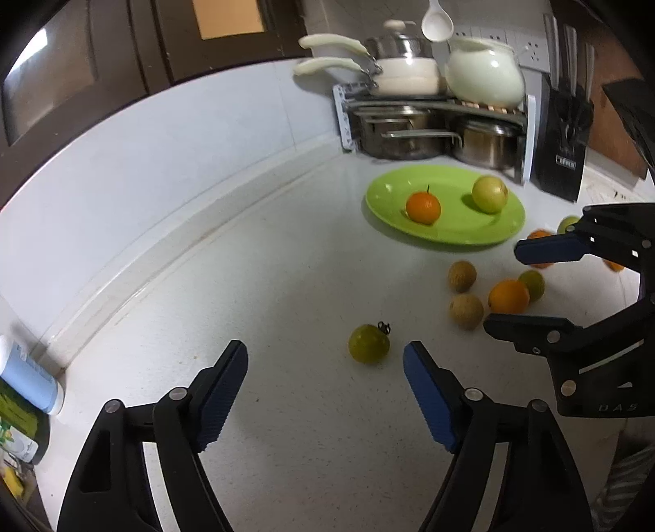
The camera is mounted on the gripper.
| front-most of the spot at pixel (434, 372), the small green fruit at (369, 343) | the spot at pixel (434, 372) |
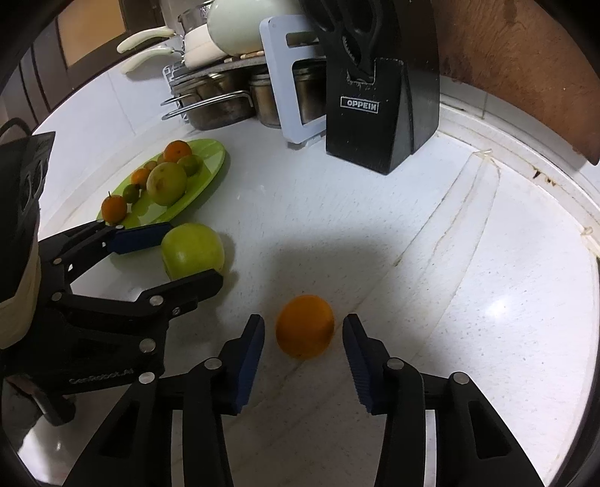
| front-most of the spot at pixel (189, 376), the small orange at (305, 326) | the spot at pixel (189, 376) |
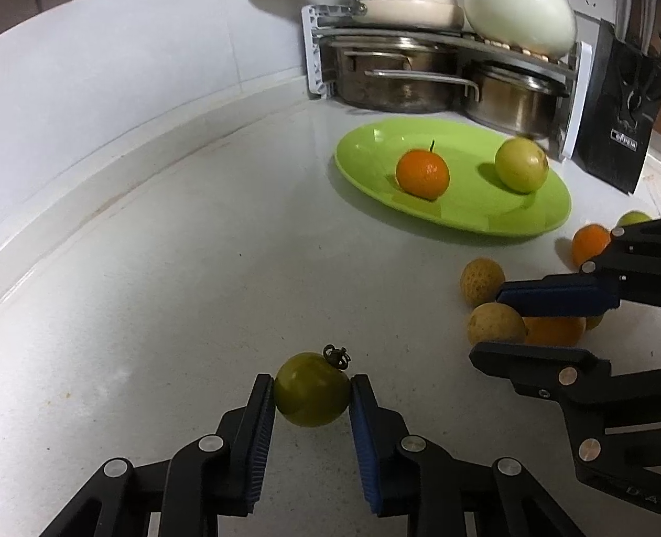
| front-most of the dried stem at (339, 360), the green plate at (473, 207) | the dried stem |
